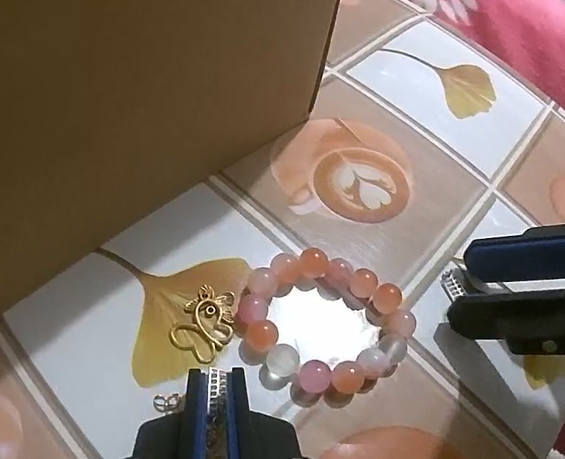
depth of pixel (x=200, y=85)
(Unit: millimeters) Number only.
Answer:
129
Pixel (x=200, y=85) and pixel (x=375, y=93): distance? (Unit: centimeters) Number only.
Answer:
12
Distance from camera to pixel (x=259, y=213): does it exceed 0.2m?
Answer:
nope
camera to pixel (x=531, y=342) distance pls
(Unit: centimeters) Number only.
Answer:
12
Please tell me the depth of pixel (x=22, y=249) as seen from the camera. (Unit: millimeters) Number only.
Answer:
113
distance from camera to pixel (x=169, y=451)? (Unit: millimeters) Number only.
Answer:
81
